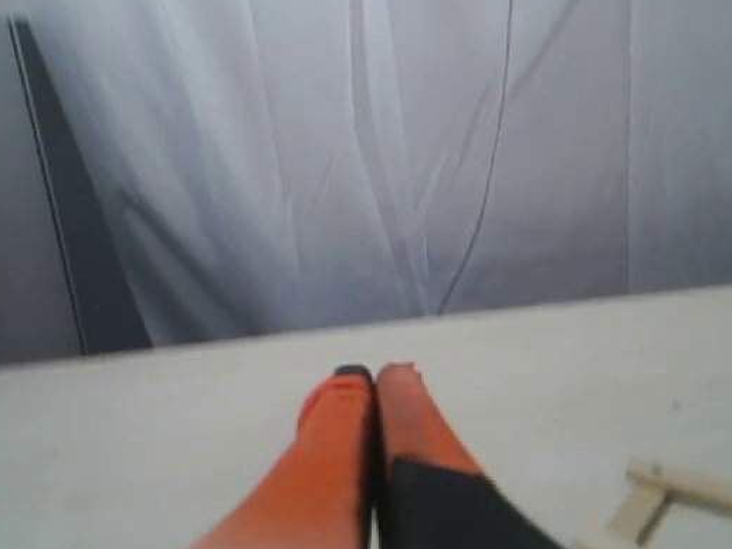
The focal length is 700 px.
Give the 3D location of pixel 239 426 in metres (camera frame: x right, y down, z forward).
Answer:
(-0.102, 0.122, 0.574)

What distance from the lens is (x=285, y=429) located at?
564 millimetres

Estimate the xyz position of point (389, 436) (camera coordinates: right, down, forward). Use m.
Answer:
(0.003, 0.021, 0.094)

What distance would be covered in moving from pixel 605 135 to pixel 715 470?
421mm

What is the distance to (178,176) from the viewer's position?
32.16 inches

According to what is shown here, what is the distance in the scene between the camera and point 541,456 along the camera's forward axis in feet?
1.663

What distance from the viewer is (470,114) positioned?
767 millimetres

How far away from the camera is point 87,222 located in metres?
0.874

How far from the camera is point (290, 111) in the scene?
0.768 metres

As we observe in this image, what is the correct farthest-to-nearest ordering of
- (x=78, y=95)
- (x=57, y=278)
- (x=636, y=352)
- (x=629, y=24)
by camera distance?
(x=57, y=278)
(x=78, y=95)
(x=629, y=24)
(x=636, y=352)

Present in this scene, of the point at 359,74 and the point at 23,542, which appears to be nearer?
the point at 23,542

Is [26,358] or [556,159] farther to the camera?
[26,358]

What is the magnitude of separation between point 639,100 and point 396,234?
0.311 m

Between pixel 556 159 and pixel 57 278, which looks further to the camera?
pixel 57 278

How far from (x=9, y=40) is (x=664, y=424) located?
29.55 inches

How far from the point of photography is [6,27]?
2.472 feet

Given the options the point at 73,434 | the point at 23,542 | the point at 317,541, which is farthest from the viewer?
the point at 73,434

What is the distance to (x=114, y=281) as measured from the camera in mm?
912

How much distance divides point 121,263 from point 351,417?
2.817 feet

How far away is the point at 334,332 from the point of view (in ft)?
2.346

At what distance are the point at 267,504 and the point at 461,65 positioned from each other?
2.377 feet

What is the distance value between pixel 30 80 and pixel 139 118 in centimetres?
12.5

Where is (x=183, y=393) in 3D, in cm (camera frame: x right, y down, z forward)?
(-16.1, 10.5, 63.0)
